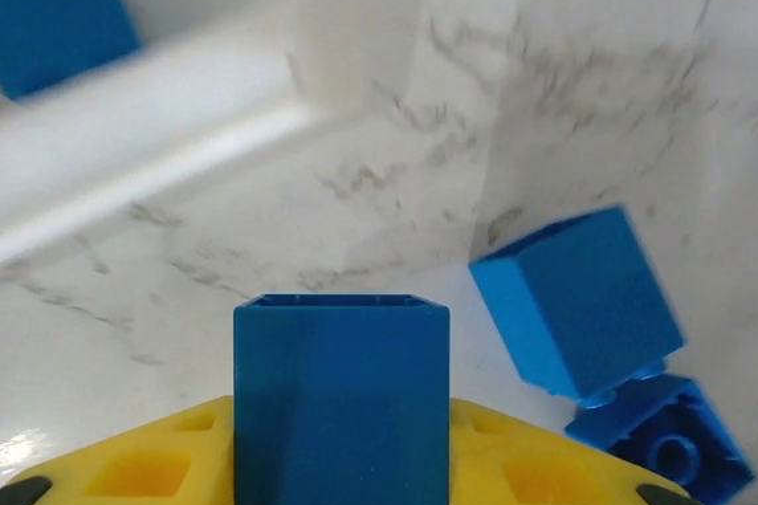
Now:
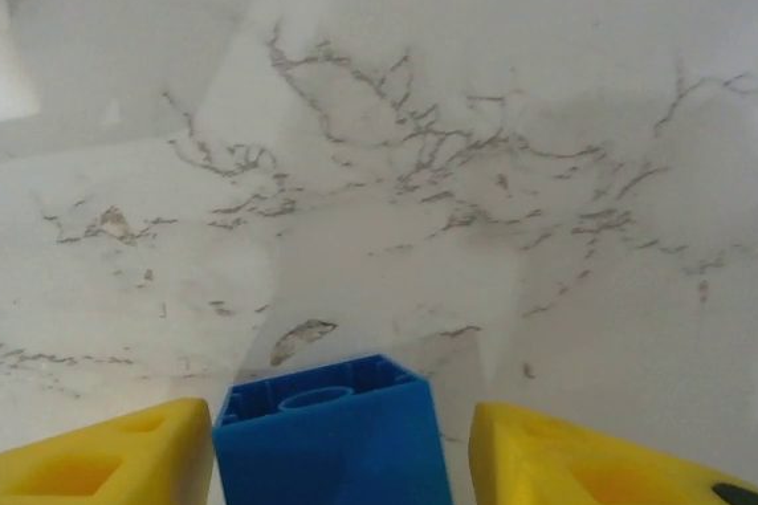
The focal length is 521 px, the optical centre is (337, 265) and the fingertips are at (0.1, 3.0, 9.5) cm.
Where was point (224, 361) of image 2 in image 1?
[458, 248]
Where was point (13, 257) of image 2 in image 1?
[313, 215]
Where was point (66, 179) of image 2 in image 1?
[331, 157]
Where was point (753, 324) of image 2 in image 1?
out of view
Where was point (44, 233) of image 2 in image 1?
[327, 196]
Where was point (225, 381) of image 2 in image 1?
[463, 261]
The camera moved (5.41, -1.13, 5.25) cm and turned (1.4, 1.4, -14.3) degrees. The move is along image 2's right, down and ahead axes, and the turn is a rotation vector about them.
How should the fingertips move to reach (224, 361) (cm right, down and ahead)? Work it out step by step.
Match in image 1: (458, 248)
Lens distortion: small
With the camera's turn undone = (458, 248) rotated by (-1.4, -1.4, 14.3) degrees = (444, 289)
Parallax in x = 444 - 224 = 220 px
Pixels from centre = 444 - 337 = 107 px
Depth = (focal length · move right - pixels from centre · move ahead) / parallax = (521 · 5.41 - 107 · 5.25) / 220 = (2818.61 - 561.75) / 220 = 2256.86 / 220 = 10.3 cm
Right of the camera = (x - centre x) · depth / focal length = (224 - 337) · 10.3 / 521 = -2.2 cm
Down from the camera = (y - centre y) · depth / focal length = (361 - 265) · 10.3 / 521 = 1.9 cm
From the fingertips = (right, down, depth) - fingertips = (-2.2, 1.9, 10.3) - (0.1, 3.0, 9.5) = (-2.3, -1.1, 0.8) cm
Is that point where the fingertips would close? maybe
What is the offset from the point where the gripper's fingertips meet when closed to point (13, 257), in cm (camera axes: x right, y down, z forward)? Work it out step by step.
Match in image 1: (313, 215)
Lens distortion: small
With the camera's turn undone = (313, 215) rotated by (-1.4, -1.4, 14.3) degrees = (312, 222)
Parallax in x = 312 - 13 = 299 px
Pixels from centre = 312 - 337 = -25 px
Depth = (focal length · move right - pixels from centre · move ahead) / parallax = (521 · 5.41 - (-25) · 5.25) / 299 = (2818.61 - (-131.25)) / 299 = 2949.86 / 299 = 9.9 cm
Right of the camera = (x - centre x) · depth / focal length = (13 - 337) · 9.9 / 521 = -6.2 cm
Down from the camera = (y - centre y) · depth / focal length = (257 - 265) · 9.9 / 521 = -0.2 cm
From the fingertips = (right, down, depth) - fingertips = (-6.2, -0.2, 9.9) - (0.1, 3.0, 9.5) = (-6.3, -3.2, 0.4) cm
Is that point where the fingertips would close? no
